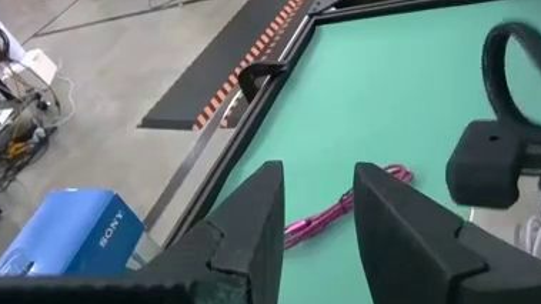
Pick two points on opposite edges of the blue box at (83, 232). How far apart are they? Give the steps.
True size ≈ 8.7 cm
Endpoints: (20, 232), (143, 232)
Apparent size = 143 - 20 = 123 px
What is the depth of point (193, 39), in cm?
298.4
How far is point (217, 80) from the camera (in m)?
2.43
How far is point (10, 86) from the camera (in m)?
3.11
